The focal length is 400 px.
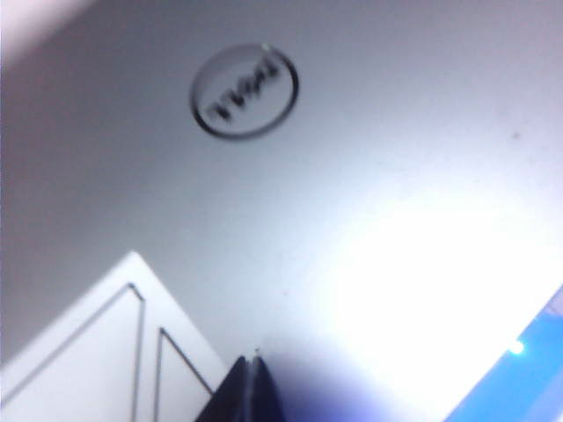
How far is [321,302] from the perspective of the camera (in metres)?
0.121

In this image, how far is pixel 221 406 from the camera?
79 mm

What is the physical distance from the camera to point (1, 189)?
15.8 cm

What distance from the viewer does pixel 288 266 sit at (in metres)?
0.127

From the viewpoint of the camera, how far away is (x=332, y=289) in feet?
0.401

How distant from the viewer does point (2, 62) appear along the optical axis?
18.5cm

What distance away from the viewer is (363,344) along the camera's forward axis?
115 millimetres

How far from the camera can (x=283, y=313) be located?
12.2 cm

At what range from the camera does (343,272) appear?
0.405 ft
